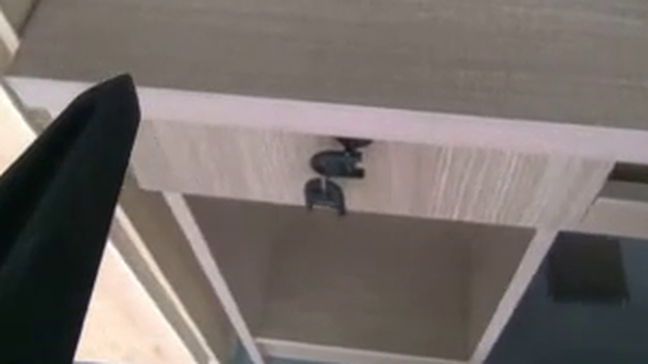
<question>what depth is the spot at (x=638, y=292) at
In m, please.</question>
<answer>1.019 m</answer>
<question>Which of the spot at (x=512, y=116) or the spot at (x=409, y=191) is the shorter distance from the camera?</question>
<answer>The spot at (x=512, y=116)</answer>
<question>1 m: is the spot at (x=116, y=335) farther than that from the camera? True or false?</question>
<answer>False</answer>
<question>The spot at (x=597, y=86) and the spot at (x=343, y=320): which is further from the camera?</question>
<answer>The spot at (x=343, y=320)</answer>
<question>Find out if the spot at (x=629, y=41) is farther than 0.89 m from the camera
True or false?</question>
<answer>False</answer>
